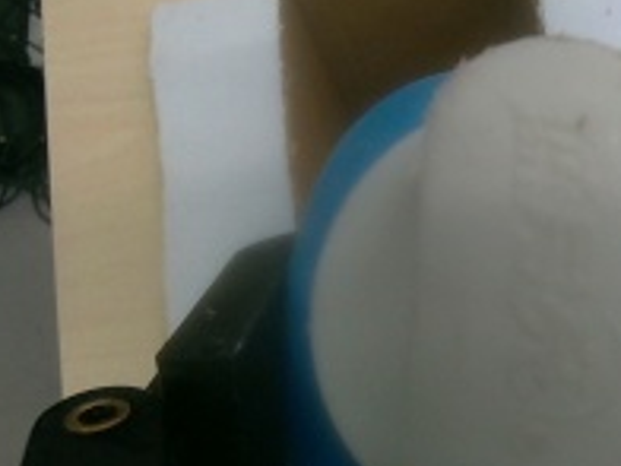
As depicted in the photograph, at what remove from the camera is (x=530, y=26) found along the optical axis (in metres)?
0.258

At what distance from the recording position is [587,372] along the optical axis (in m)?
0.059

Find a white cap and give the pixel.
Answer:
[540, 309]

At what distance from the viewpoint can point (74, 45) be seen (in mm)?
520

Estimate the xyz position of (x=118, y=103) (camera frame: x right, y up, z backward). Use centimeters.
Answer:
(-12.7, 8.8, -50.0)

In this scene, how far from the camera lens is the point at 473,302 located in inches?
2.37

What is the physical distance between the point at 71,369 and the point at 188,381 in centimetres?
42.8

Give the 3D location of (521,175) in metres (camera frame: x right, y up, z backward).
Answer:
(0.019, 0.005, -0.060)

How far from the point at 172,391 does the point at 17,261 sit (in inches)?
51.44

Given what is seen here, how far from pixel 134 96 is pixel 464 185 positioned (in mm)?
464

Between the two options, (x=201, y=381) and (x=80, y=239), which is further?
(x=80, y=239)

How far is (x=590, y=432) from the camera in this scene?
5.9 centimetres

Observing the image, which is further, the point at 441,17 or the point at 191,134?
the point at 191,134

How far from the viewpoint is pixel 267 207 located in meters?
0.444

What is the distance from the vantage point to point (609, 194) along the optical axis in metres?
0.058

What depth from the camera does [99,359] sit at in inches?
18.39

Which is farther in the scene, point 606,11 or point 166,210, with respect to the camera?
point 166,210

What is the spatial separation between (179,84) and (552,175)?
1.459 feet
